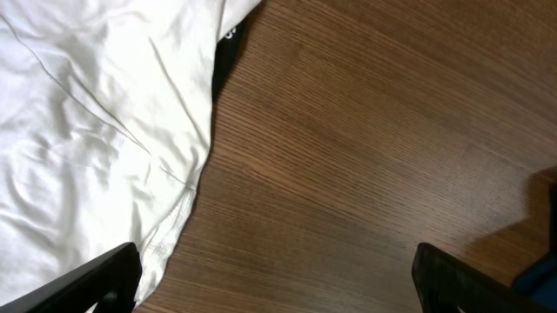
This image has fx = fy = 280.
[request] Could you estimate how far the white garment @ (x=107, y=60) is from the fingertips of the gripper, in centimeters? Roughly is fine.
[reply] Around 15 centimeters to the white garment @ (x=107, y=60).
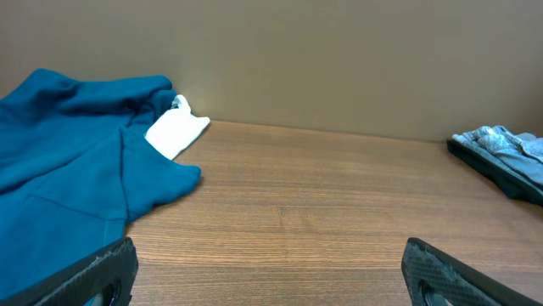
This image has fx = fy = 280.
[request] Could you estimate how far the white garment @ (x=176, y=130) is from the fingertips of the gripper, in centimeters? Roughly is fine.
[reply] Around 43 centimeters to the white garment @ (x=176, y=130).
